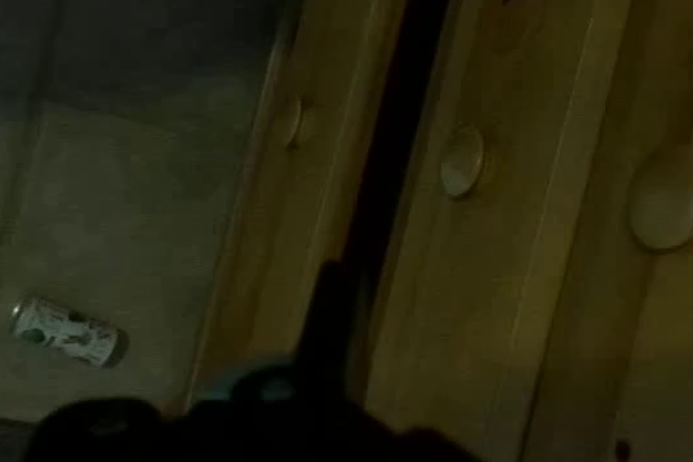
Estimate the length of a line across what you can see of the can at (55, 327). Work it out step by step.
True span ≈ 11.6 cm
Edges: (11, 311), (124, 353)
Apparent span = sqrt((124 - 11)^2 + (353 - 311)^2) = 121 px
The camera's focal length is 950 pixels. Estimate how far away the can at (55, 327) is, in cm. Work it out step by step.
Depth = focal length * true span / apparent span = 950 * 11.6 / 121 = 91.1 cm
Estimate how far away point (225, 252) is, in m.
0.912
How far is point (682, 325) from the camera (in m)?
0.406
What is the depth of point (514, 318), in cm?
52.7
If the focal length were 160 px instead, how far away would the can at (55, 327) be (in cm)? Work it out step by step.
Depth = focal length * true span / apparent span = 160 * 11.6 / 121 = 15.3 cm
